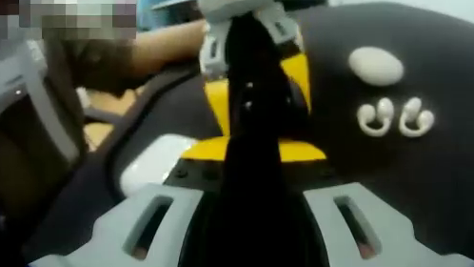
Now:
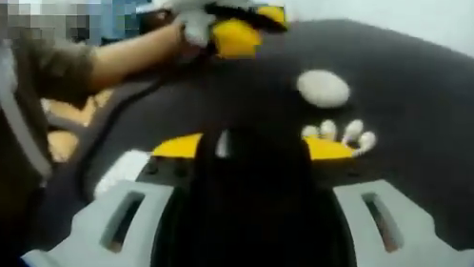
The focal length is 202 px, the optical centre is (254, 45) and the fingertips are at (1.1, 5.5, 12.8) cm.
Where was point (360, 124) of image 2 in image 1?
[418, 102]
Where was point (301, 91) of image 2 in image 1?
[354, 68]
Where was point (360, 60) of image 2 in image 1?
[409, 40]
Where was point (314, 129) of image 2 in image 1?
[371, 108]
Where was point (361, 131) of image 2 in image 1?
[419, 110]
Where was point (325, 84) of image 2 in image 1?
[379, 61]
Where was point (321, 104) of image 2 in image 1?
[376, 82]
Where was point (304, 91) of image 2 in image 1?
[357, 68]
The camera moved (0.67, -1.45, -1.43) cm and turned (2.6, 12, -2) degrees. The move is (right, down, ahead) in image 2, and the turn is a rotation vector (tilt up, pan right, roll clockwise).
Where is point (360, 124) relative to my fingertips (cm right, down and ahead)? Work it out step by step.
Same point in image 1: (418, 102)
Lens distortion: too large to triangulate
Estimated depth ≈ 13.7 cm
Right of the camera ≈ 8.5 cm
Down from the camera ≈ 6.3 cm
From the fingertips = (right, down, depth) − fingertips = (8.5, 6.3, 13.7) − (1.1, 5.5, 12.8) = (7.4, 0.8, 0.9) cm
If I closed now, would that point be between the fingertips? no
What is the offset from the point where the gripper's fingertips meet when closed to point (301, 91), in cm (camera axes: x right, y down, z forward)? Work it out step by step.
Same point in image 1: (354, 68)
Lens distortion: too large to triangulate
Estimated depth ≈ 20.9 cm
Right of the camera ≈ 5.0 cm
Down from the camera ≈ 4.9 cm
From the fingertips = (right, down, depth) − fingertips = (5.0, 4.9, 20.9) − (1.1, 5.5, 12.8) = (3.9, -0.6, 8.1) cm
If I closed now, would that point be between the fingertips? no
